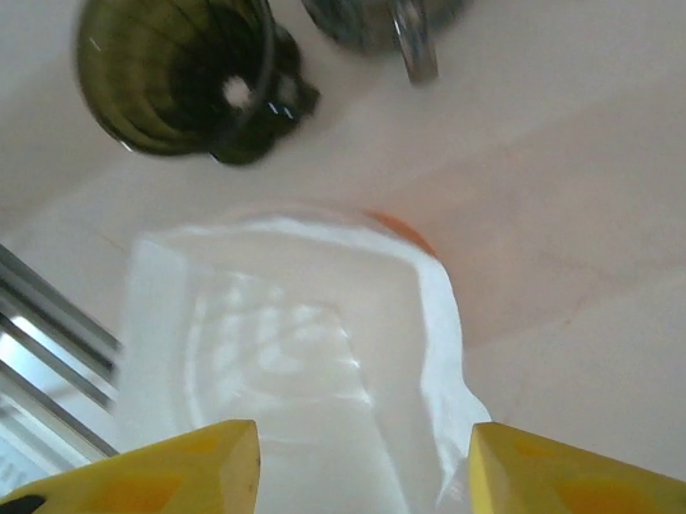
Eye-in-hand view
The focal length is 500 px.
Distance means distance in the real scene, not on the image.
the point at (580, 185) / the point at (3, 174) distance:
38.9 cm
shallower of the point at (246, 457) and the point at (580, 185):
the point at (246, 457)
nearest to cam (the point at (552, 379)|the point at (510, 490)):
the point at (510, 490)
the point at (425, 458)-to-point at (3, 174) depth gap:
22.2 cm
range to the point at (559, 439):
29.9 cm
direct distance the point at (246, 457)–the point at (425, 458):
7.2 cm
